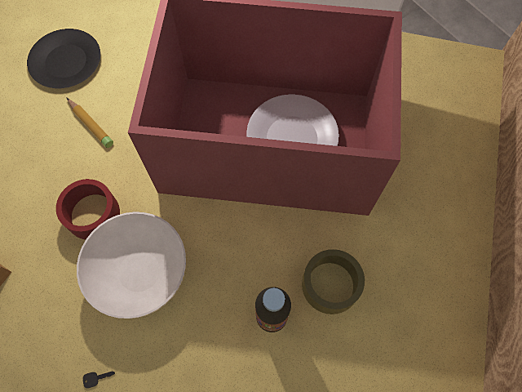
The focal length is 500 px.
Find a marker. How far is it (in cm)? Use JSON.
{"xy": [90, 124], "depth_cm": 93.7}
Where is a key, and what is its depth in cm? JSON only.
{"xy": [95, 378], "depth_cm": 78.1}
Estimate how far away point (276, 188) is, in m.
0.821
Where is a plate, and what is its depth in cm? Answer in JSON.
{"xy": [64, 58], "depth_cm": 101.2}
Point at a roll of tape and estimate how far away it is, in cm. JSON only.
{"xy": [78, 194], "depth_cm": 88.2}
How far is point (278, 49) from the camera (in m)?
0.880
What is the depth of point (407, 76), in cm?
99.9
